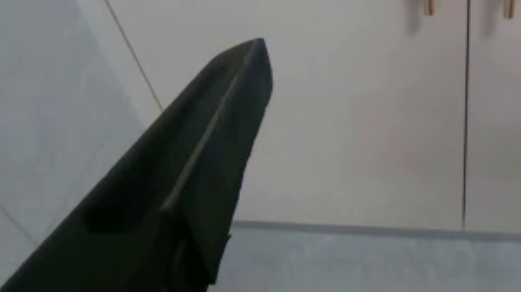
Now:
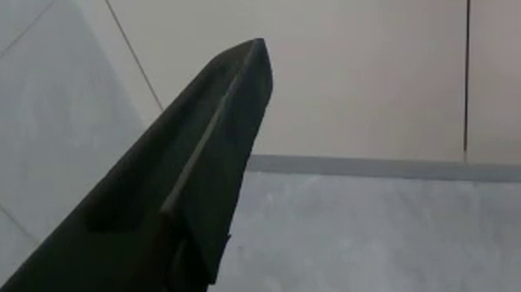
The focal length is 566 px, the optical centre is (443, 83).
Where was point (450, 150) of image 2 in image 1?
[448, 218]
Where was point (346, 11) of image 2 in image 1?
[363, 121]
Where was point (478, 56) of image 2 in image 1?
[474, 153]
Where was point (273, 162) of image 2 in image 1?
[290, 226]
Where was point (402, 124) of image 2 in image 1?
[408, 201]
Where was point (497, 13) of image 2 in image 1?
[489, 123]
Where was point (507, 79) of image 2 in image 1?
[499, 169]
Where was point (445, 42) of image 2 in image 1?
[446, 143]
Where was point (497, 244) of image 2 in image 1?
out of view
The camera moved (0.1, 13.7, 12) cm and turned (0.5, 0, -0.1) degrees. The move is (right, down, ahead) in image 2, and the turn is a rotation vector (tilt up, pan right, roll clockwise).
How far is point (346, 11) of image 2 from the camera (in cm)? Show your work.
In image 1: (363, 121)
Lens distortion: small
Corrected for the turn = (363, 121) rotated by (-0.5, 0, 0.1) degrees = (363, 126)
Disparity in y = 126 - 11 = 115 px
Pixels from centre = 126 - 83 = 43 px
Depth = (focal length * move down - pixels from centre * move ahead) / disparity = (566 * 13.7 - 43 * 12) / 115 = (7754.2 - 516) / 115 = 7238.2 / 115 = 62.9 cm
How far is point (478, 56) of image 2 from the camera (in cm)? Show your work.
In image 1: (474, 153)
Lens distortion: small
Corrected for the turn = (474, 153) rotated by (-0.5, 0, 0.1) degrees = (474, 158)
Disparity in y = 158 - 56 = 102 px
Pixels from centre = 158 - 83 = 75 px
Depth = (focal length * move down - pixels from centre * move ahead) / disparity = (566 * 13.7 - 75 * 12) / 102 = (7754.2 - 900) / 102 = 6854.2 / 102 = 67.2 cm
